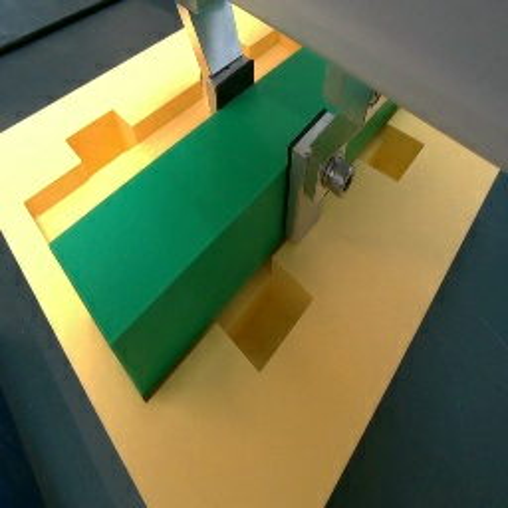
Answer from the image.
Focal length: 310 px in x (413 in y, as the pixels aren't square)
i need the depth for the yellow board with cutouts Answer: 10.5 cm
